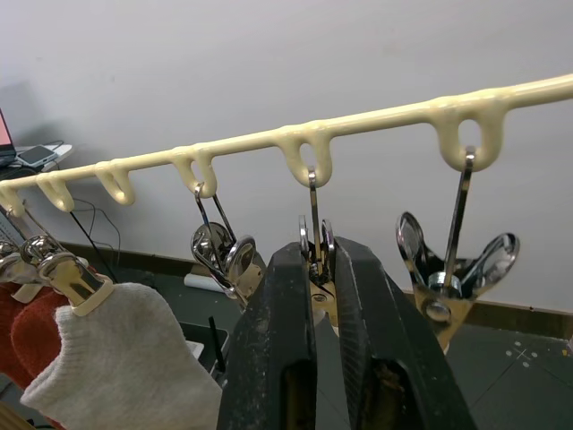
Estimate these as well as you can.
| pixel column 257, row 326 depth (from camera) | 66mm |
| estimated 3D distance, pixel column 105, row 338 to the metal clip seen at column 315, row 242 | 162mm |
| pixel column 469, row 98 observed depth | 91mm |
| depth to the metal clip seen at column 315, row 242 | 107mm |
| pixel column 326, row 140 camera depth | 112mm |
| pixel column 55, row 245 camera depth | 181mm |
